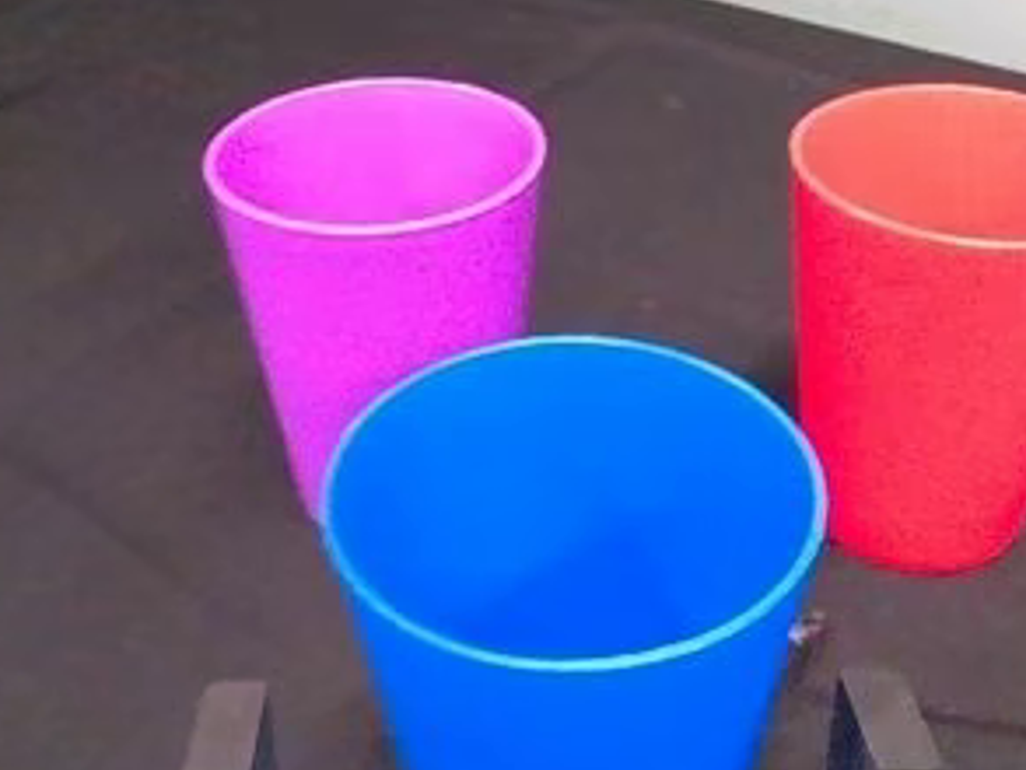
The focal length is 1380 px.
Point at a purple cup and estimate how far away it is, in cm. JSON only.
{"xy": [376, 253], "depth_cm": 23.6}
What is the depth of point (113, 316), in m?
0.37
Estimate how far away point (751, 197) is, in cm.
40.8
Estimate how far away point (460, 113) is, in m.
0.28
